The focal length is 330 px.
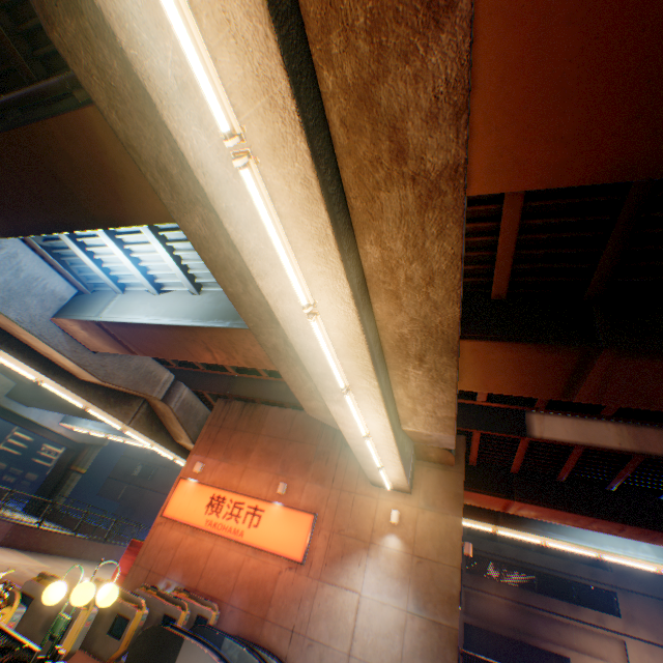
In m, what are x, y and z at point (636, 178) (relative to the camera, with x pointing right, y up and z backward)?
(3.65, 1.83, -3.97)

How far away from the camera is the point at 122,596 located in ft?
29.1

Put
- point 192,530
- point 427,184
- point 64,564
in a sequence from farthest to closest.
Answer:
1. point 64,564
2. point 192,530
3. point 427,184

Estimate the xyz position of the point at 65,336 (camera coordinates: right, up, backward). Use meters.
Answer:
(-10.15, -0.18, -12.66)

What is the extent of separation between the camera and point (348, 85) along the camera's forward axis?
130 inches

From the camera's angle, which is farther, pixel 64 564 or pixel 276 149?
pixel 64 564

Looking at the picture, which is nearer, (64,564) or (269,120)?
(269,120)

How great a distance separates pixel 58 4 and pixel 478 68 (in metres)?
4.47

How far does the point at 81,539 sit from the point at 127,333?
15.5m

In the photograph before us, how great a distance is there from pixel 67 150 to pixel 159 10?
4689mm

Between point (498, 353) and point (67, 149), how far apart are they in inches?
361

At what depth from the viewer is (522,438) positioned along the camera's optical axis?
12.9 metres

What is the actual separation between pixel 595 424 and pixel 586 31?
13.4 m

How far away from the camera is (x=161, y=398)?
1692 cm

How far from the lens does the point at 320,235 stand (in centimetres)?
406

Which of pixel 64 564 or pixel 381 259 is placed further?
pixel 64 564

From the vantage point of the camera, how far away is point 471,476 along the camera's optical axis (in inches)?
607

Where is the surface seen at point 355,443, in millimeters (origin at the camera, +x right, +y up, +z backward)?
(713, -3290, -9703)

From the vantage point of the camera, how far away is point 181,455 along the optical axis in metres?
20.2

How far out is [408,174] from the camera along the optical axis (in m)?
3.82

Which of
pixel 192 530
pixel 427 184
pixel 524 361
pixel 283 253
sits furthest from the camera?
pixel 192 530

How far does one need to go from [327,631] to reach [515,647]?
93.1ft

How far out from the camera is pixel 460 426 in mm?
13594
